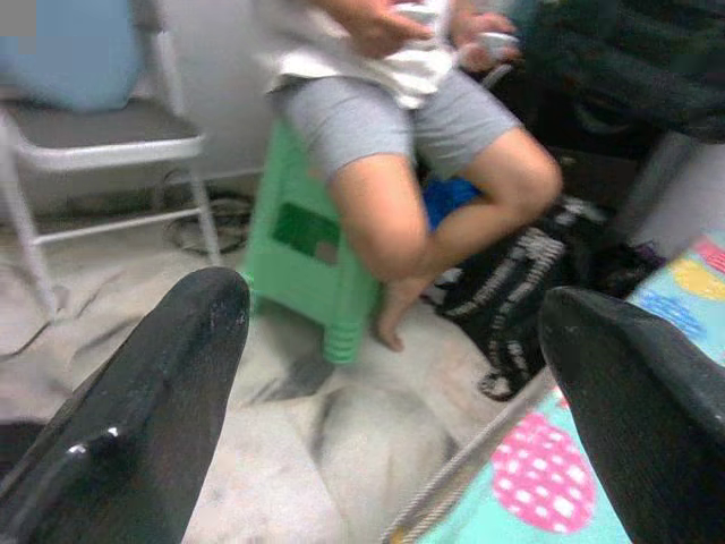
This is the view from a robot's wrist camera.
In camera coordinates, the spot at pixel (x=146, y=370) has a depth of 63 millimeters.
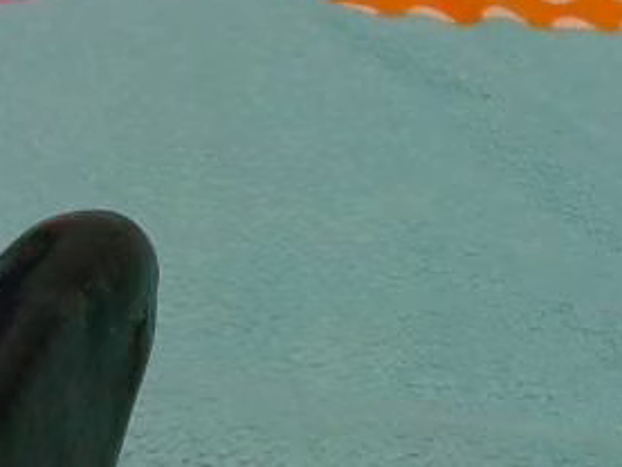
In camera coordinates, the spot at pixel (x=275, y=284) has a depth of 231 millimeters.
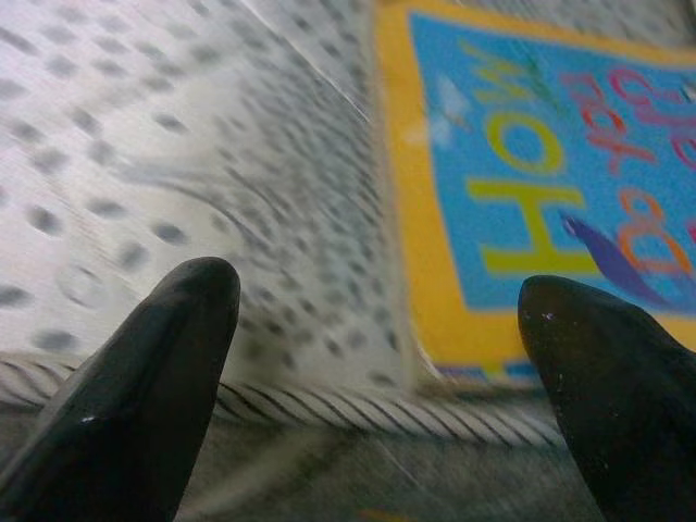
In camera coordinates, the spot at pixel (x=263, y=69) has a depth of 155 millimeters.
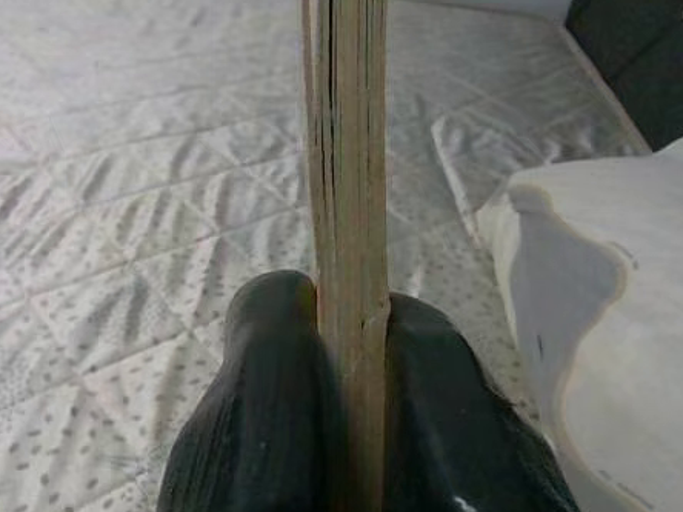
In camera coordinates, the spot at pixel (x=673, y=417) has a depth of 375 millimeters.
